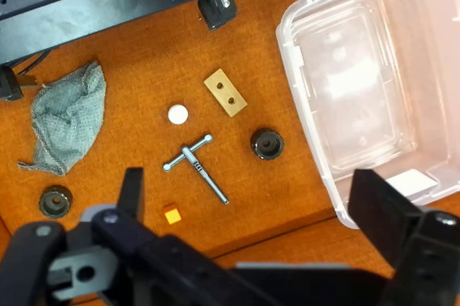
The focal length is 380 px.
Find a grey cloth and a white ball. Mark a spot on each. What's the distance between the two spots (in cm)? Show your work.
Grey cloth: pixel (69, 99), depth ≈ 67.4 cm
White ball: pixel (177, 114), depth ≈ 68.1 cm
Gap across the image ≈ 19.3 cm
Depth gap = 68.1 - 67.4 = 0.7 cm
Distance = √(gap across the image² + depth gap²) = √(19.3² + 0.7²) = 19.3 cm
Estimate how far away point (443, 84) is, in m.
0.623
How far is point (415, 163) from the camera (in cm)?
70.9
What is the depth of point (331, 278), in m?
0.093
